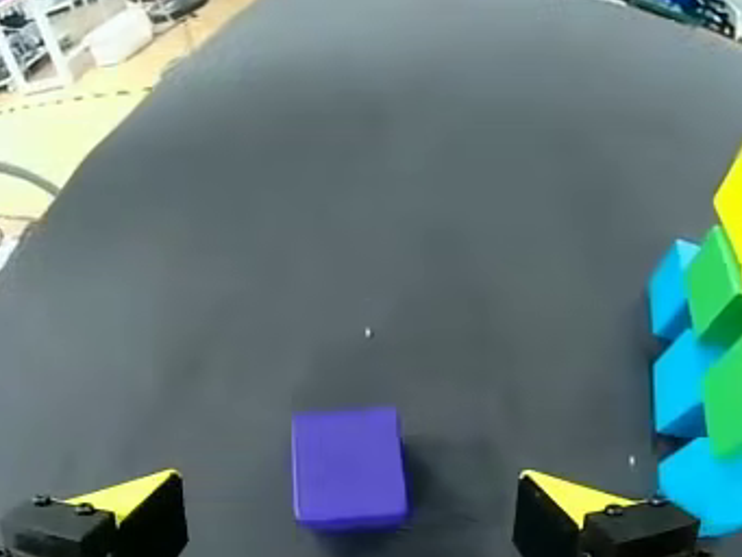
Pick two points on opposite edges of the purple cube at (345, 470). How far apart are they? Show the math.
Actual size ≈ 2.9 cm
Opposite edges: (292, 475), (403, 466)
Size in the image = √((403 − 292)² + (475 − 466)²) = 111 px
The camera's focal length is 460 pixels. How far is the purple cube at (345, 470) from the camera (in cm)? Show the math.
Distance = focal length × actual size ÷ size in the image = 460 × 2.9 ÷ 111 = 12.0 cm
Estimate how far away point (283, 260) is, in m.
0.194
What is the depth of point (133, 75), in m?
2.023
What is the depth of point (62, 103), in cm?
198.3
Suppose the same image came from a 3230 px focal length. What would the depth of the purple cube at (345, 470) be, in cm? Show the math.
Distance = focal length × actual size ÷ size in the image = 3230 × 2.9 ÷ 111 = 84.4 cm
